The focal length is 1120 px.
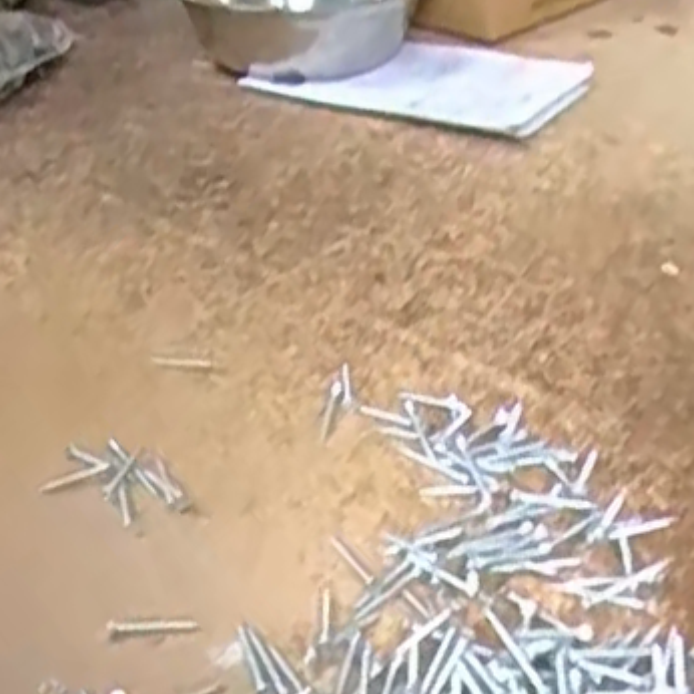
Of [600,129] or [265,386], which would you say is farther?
[600,129]

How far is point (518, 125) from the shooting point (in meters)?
0.773

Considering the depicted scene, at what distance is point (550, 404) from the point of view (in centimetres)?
51.6

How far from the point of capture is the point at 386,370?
1.747 feet

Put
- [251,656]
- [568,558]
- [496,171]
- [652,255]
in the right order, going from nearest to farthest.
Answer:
[251,656]
[568,558]
[652,255]
[496,171]

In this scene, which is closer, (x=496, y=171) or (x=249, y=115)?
(x=496, y=171)

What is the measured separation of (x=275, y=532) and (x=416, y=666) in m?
0.086

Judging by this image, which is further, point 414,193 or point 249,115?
point 249,115

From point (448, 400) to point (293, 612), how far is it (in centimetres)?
13.8

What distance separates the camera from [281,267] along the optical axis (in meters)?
0.608

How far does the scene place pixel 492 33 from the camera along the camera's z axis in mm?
917

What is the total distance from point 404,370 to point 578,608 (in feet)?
0.507

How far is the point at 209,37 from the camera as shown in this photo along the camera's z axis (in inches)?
32.99

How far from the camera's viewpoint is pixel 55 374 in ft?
1.688

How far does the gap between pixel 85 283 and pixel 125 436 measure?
0.134 m

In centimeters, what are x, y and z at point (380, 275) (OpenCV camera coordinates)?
(1.7, -3.8, 60.3)

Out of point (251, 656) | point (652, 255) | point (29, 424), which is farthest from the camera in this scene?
point (652, 255)

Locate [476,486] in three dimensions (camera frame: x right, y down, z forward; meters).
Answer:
(0.050, 0.055, 0.459)

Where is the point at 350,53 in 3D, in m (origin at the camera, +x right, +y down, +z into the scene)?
(0.003, -0.215, 0.813)

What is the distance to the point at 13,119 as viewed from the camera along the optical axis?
773 mm

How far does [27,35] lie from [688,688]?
0.694m

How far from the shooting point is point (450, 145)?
2.457 ft

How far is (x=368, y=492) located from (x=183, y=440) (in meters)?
0.083
